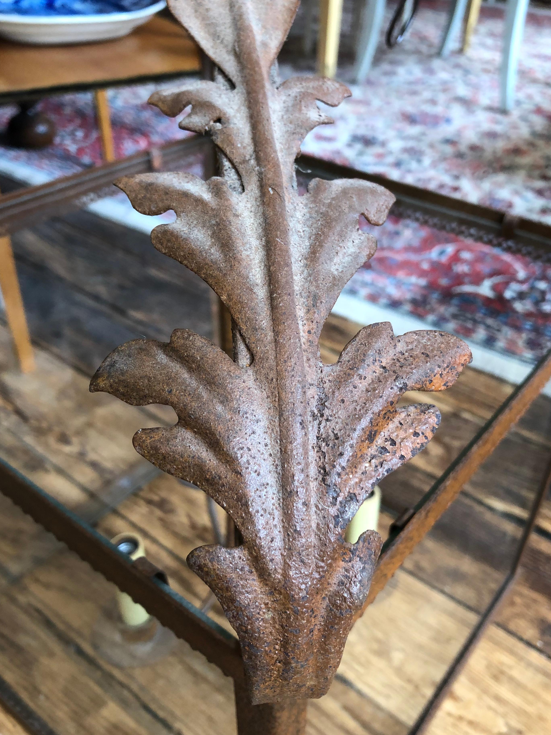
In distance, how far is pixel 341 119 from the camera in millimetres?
2039

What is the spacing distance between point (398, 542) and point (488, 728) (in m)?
0.49

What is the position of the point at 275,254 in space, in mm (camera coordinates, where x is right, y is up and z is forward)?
(0, 54, 306)

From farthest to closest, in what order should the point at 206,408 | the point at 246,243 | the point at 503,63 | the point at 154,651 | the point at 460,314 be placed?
1. the point at 503,63
2. the point at 460,314
3. the point at 154,651
4. the point at 246,243
5. the point at 206,408

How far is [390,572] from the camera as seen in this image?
33cm

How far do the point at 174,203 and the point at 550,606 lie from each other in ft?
2.40

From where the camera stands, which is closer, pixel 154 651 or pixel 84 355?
pixel 154 651

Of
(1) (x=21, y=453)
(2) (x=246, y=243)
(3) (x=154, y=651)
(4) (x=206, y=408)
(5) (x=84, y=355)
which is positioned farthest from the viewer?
(5) (x=84, y=355)

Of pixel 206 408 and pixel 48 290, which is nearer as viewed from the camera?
pixel 206 408

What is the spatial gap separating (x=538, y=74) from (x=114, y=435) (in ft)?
8.06

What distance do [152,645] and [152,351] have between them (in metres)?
0.41

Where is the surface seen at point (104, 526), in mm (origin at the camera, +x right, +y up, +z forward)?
(-209, -194, 767)

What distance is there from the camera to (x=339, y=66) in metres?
2.72

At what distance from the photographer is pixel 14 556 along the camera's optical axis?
66 cm

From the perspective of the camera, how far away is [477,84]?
244cm

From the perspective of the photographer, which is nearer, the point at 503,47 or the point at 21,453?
the point at 21,453

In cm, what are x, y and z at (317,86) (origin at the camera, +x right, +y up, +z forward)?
(3, 18, 41)

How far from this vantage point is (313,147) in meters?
1.81

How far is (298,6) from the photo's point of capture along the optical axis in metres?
0.39

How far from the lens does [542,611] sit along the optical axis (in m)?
0.79

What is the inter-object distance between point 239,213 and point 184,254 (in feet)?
0.12

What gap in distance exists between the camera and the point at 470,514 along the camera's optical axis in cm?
73

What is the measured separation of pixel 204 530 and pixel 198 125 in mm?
586
